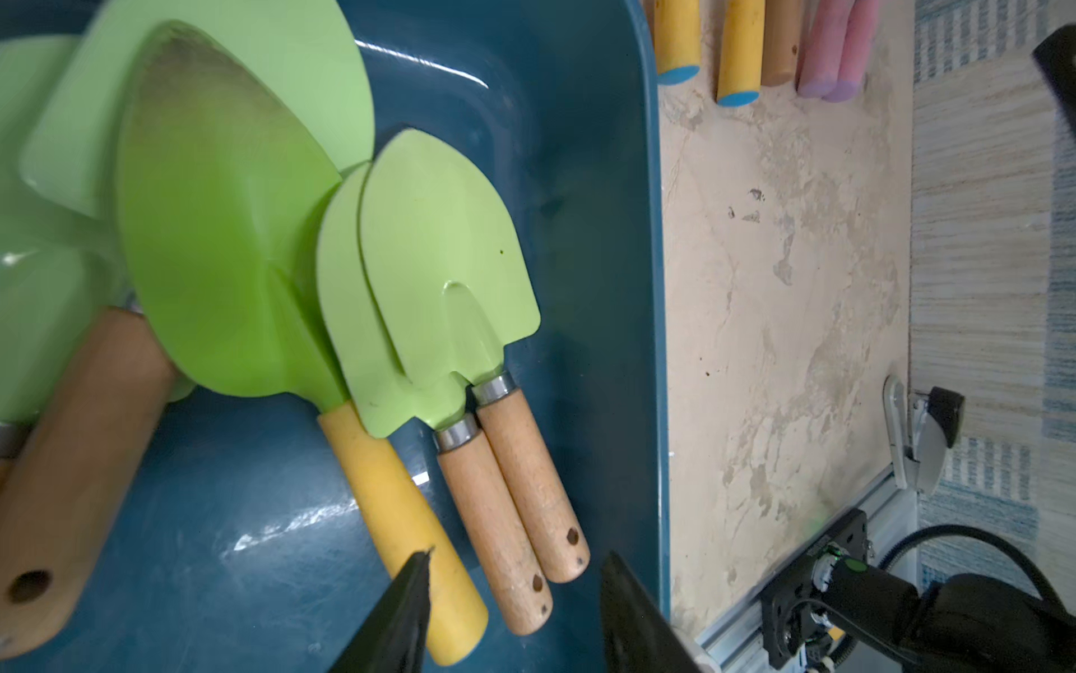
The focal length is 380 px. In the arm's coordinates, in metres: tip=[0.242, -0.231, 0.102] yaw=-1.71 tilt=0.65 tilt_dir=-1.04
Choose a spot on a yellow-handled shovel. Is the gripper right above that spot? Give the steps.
Yellow-handled shovel: pixel (402, 512)
Where the gripper would land: (432, 440)
Offset right in the image ≈ -0.017 m
Offset up in the image ≈ -0.017 m
Image right, in the arm's axes = (cos(yaw), sin(yaw)) = (cos(-1.71), sin(-1.71)) = (-0.139, -0.990)
Image up, in the arm's axes = (-sin(yaw), cos(yaw)) = (0.990, -0.139)
Move = offset right * image right + offset up * image up = -0.017 * (-0.139, -0.990) + (-0.017) * (0.990, -0.139) = (-0.014, 0.019) m
Target = tip + move = (0.242, -0.231) + (-0.014, 0.019) = (0.228, -0.212) m
Distance to move = sqrt((-0.014)^2 + 0.019^2) = 0.024 m
Lined up (within 0.02 m)? 0.024 >= 0.02, so no
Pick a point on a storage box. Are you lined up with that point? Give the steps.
Storage box: pixel (653, 279)
Where the gripper would land: (432, 440)
Offset right in the image ≈ 0.069 m
Offset up in the image ≈ 0.062 m
Image right, in the arm's axes = (cos(yaw), sin(yaw)) = (cos(-1.71), sin(-1.71)) = (-0.139, -0.990)
Image up, in the arm's axes = (-sin(yaw), cos(yaw)) = (0.990, -0.139)
Move = offset right * image right + offset up * image up = 0.069 * (-0.139, -0.990) + 0.062 * (0.990, -0.139) = (0.052, -0.077) m
Target = tip + move = (0.242, -0.231) + (0.052, -0.077) = (0.294, -0.308) m
Distance to move = sqrt(0.052^2 + (-0.077)^2) = 0.093 m
Lined up (within 0.02 m)? 0.093 >= 0.02, so no
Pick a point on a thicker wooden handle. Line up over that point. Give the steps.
Thicker wooden handle: pixel (75, 467)
Where the gripper would land: (432, 440)
Offset right in the image ≈ -0.098 m
Offset up in the image ≈ 0.017 m (measured in the arm's xy plane; from this camera angle, the point appears below the landing spot)
Image right, in the arm's axes = (cos(yaw), sin(yaw)) = (cos(-1.71), sin(-1.71)) = (-0.139, -0.990)
Image up, in the arm's axes = (-sin(yaw), cos(yaw)) = (0.990, -0.139)
Move = offset right * image right + offset up * image up = -0.098 * (-0.139, -0.990) + 0.017 * (0.990, -0.139) = (0.030, 0.095) m
Target = tip + move = (0.242, -0.231) + (0.030, 0.095) = (0.272, -0.136) m
Distance to move = sqrt(0.030^2 + 0.095^2) = 0.100 m
Already lined up (within 0.02 m)? 0.100 >= 0.02, so no
